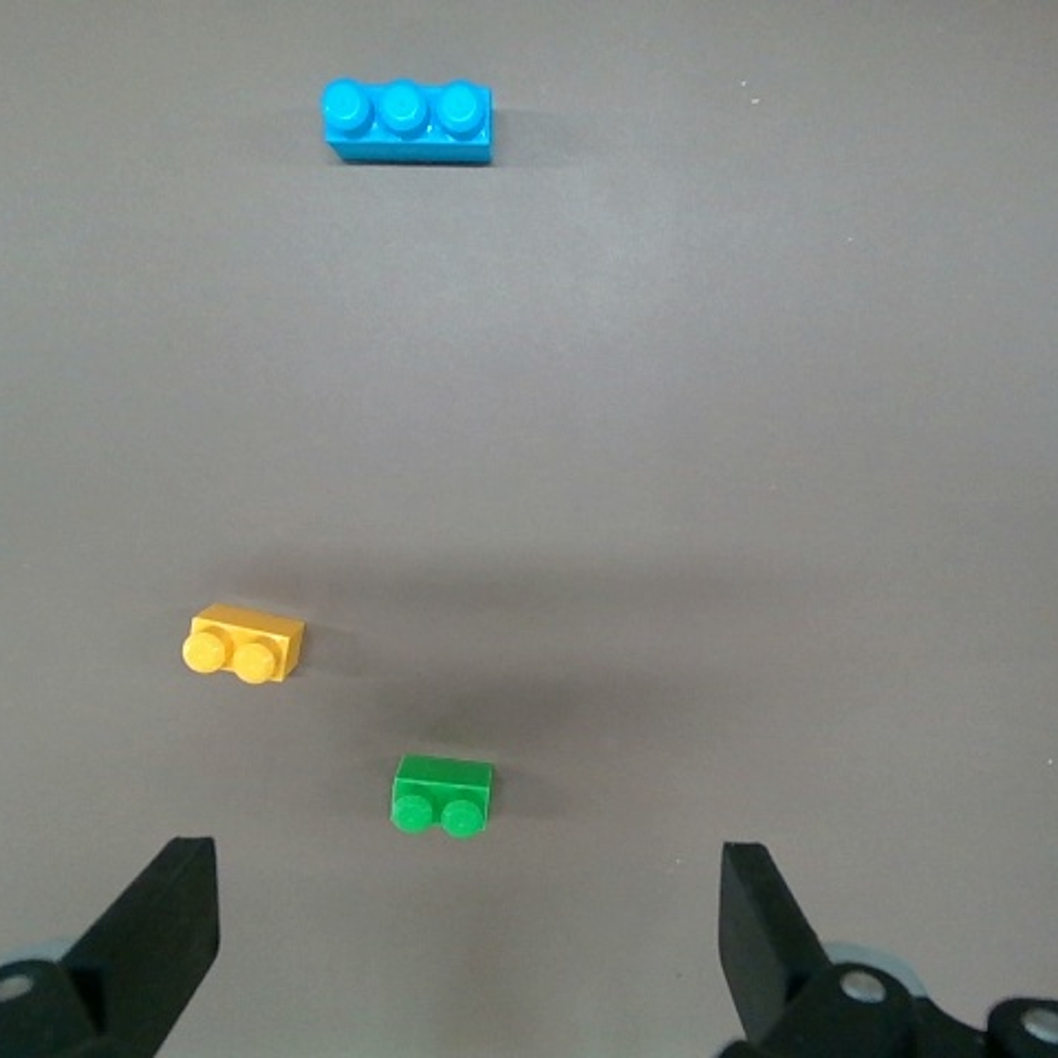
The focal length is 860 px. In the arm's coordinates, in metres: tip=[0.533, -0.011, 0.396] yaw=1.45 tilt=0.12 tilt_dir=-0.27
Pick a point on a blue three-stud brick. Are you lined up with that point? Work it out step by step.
Blue three-stud brick: at (400, 120)
Spot straight below the gripper: (521, 508)
Error right in the picture ~ -0.060 m
Error up in the picture ~ 0.225 m
Picture right, in the arm's axes = (cos(yaw), sin(yaw)) = (cos(1.45), sin(1.45)) = (0.121, 0.993)
Picture up, in the arm's axes = (-sin(yaw), cos(yaw)) = (-0.993, 0.121)
Move = error right * picture right + error up * picture up = -0.060 * (0.121, 0.993) + 0.225 * (-0.993, 0.121) = (-0.231, -0.032) m
Target = tip + move = (0.533, -0.011) + (-0.231, -0.032) = (0.302, -0.043) m
Length of the move = sqrt((-0.231)**2 + (-0.032)**2) = 0.233 m
Lined up (within 0.02 m)? 0.233 >= 0.02, so no
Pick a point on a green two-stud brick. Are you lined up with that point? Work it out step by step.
Green two-stud brick: at (439, 792)
Spot straight below the gripper: (521, 508)
Error right in the picture ~ -0.056 m
Error up in the picture ~ -0.176 m
Picture right, in the arm's axes = (cos(yaw), sin(yaw)) = (cos(1.45), sin(1.45)) = (0.121, 0.993)
Picture up, in the arm's axes = (-sin(yaw), cos(yaw)) = (-0.993, 0.121)
Move = error right * picture right + error up * picture up = -0.056 * (0.121, 0.993) + (-0.176) * (-0.993, 0.121) = (0.168, -0.077) m
Target = tip + move = (0.533, -0.011) + (0.168, -0.077) = (0.701, -0.088) m
Length of the move = sqrt(0.168**2 + (-0.077)**2) = 0.185 m
Lined up (within 0.02 m)? 0.185 >= 0.02, so no
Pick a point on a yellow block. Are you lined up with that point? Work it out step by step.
Yellow block: at (252, 644)
Spot straight below the gripper: (521, 508)
Error right in the picture ~ -0.165 m
Error up in the picture ~ -0.070 m
Picture right, in the arm's axes = (cos(yaw), sin(yaw)) = (cos(1.45), sin(1.45)) = (0.121, 0.993)
Picture up, in the arm's axes = (-sin(yaw), cos(yaw)) = (-0.993, 0.121)
Move = error right * picture right + error up * picture up = -0.165 * (0.121, 0.993) + (-0.070) * (-0.993, 0.121) = (0.050, -0.172) m
Target = tip + move = (0.533, -0.011) + (0.050, -0.172) = (0.583, -0.183) m
Length of the move = sqrt(0.050**2 + (-0.172)**2) = 0.179 m
Lined up (within 0.02 m)? 0.179 >= 0.02, so no
